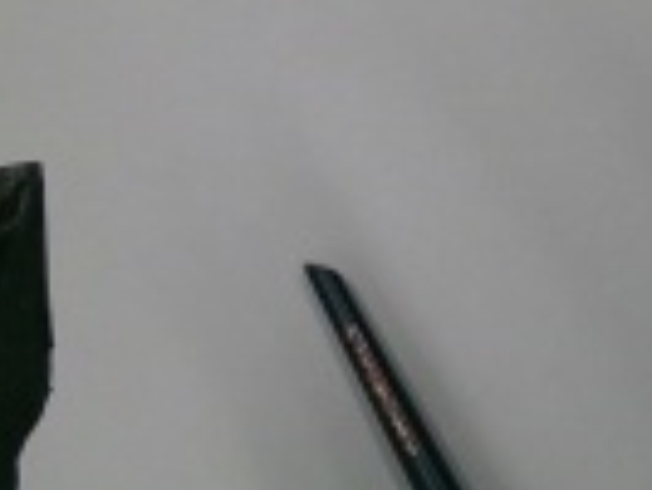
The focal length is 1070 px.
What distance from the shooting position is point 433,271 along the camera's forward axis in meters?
0.182

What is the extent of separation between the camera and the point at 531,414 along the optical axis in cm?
16.8

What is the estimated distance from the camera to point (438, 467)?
165 mm

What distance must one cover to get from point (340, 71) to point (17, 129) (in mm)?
66

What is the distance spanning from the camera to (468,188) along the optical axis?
0.188 metres

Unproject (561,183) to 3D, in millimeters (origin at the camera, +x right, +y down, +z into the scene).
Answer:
(40, -11, 185)

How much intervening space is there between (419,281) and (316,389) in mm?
25

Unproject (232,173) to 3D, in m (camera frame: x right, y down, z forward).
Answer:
(-0.017, -0.013, 0.197)

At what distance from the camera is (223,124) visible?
20.2cm

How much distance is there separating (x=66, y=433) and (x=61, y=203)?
4.5cm

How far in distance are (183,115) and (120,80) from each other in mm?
17

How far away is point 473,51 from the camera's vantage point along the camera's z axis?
0.200 m

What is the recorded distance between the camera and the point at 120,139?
205 millimetres

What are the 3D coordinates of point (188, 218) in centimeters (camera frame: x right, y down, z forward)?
(-2.5, -0.5, 19.5)

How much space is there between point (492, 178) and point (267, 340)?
0.048 metres

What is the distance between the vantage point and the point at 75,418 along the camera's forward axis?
0.181 metres

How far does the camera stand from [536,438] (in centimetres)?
16.7
